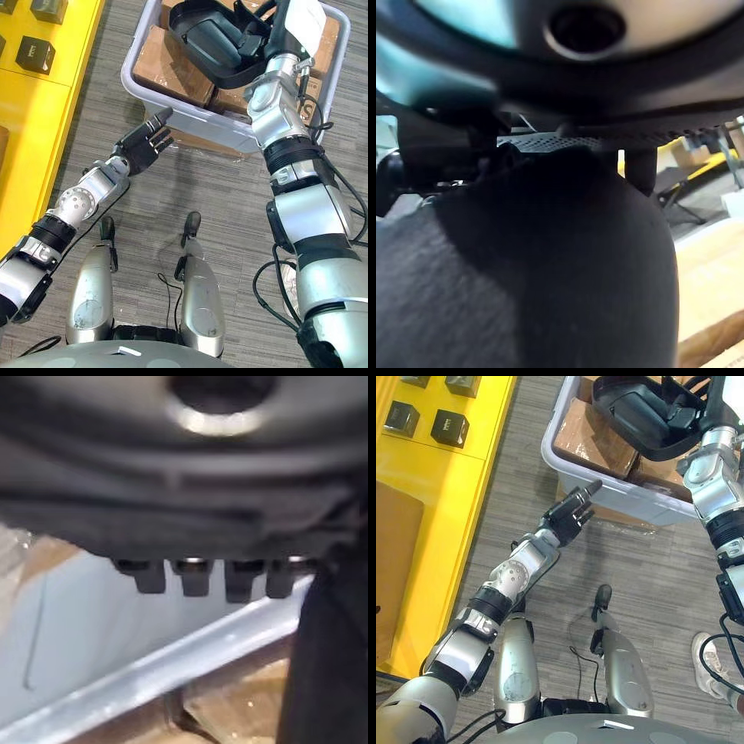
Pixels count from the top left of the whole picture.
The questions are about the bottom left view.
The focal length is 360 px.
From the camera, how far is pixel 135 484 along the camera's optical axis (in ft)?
0.175

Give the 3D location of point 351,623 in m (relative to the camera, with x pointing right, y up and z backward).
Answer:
(0.023, -0.009, -0.048)

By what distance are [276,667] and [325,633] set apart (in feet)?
0.646

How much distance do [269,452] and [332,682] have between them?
33 millimetres

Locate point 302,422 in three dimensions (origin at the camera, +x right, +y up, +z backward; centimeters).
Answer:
(1.5, 1.7, -4.7)

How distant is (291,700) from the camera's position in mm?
61

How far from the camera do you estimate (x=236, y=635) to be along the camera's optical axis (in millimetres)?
244

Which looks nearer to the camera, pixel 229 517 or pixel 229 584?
pixel 229 517

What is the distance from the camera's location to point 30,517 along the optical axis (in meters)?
0.063

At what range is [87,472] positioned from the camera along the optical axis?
0.053 meters

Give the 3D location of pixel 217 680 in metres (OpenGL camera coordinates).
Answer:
(0.023, -0.086, -0.250)

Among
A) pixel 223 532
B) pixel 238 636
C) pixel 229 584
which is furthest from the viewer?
pixel 238 636

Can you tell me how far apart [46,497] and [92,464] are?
1.0 centimetres

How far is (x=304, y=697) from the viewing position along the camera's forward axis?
5.7 cm

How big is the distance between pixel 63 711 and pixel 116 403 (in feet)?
0.964

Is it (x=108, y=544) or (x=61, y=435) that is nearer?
(x=61, y=435)

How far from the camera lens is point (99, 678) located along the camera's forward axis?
29.3cm

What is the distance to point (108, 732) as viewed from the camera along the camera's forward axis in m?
0.301

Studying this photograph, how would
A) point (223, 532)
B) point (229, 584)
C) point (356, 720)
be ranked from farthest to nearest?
point (229, 584) > point (223, 532) > point (356, 720)

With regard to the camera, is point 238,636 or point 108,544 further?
point 238,636

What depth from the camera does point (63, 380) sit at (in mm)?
49

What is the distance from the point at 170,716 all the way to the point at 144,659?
51 millimetres

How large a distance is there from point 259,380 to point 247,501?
0.015 meters
